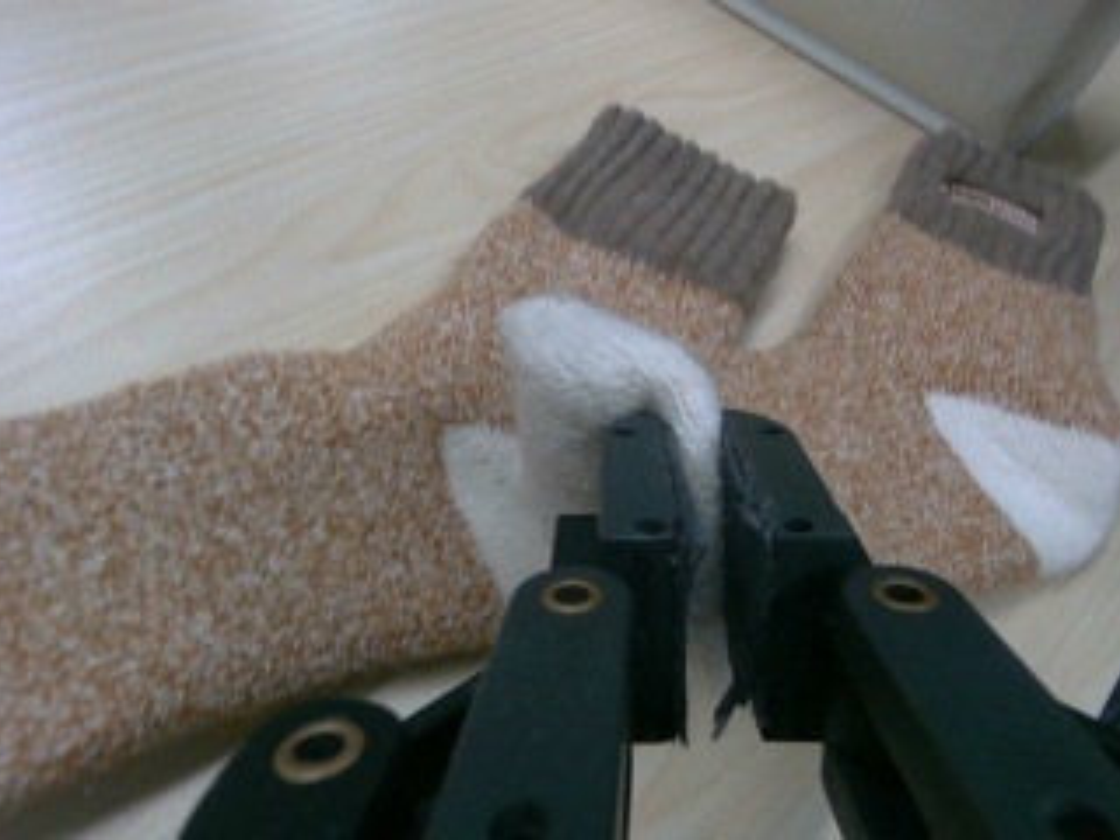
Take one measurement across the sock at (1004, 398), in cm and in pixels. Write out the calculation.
Real span ≈ 11.3 cm
Endpoints: (856, 255), (1115, 505)
Apparent span = √((1115 - 856)² + (505 - 255)²) = 360 px
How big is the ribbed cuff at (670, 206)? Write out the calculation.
Real span ≈ 7.9 cm
Endpoints: (569, 156), (775, 259)
Apparent span = √((775 - 569)² + (259 - 156)²) = 230 px
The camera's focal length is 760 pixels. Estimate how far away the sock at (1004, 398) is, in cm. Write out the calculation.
Distance from the camera = focal length · real span / apparent span = 760 · 11.3 / 360 = 23.9 cm
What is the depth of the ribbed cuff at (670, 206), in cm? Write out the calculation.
Distance from the camera = focal length · real span / apparent span = 760 · 7.9 / 230 = 26.1 cm
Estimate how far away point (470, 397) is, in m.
0.193
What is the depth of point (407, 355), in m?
0.199
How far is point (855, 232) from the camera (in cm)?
29.8
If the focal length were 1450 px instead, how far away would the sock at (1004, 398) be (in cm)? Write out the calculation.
Distance from the camera = focal length · real span / apparent span = 1450 · 11.3 / 360 = 45.5 cm
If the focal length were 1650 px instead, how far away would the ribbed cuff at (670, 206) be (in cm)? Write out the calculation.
Distance from the camera = focal length · real span / apparent span = 1650 · 7.9 / 230 = 56.7 cm
